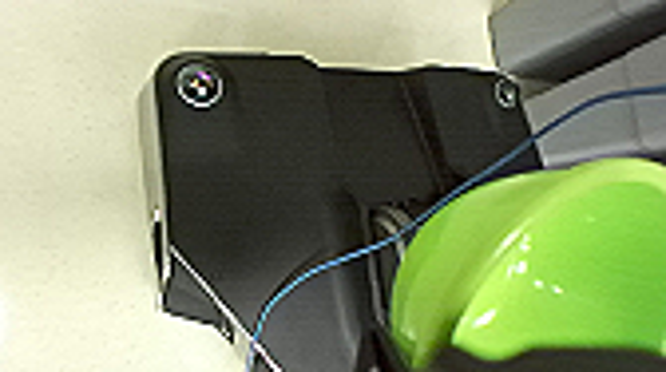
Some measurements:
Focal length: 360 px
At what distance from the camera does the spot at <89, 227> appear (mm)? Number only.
635
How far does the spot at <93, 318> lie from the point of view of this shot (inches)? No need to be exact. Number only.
24
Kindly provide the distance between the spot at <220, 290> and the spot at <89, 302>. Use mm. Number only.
374
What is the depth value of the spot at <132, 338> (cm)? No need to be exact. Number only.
63
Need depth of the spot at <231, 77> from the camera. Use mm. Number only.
473
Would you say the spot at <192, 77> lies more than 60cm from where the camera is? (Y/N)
N.
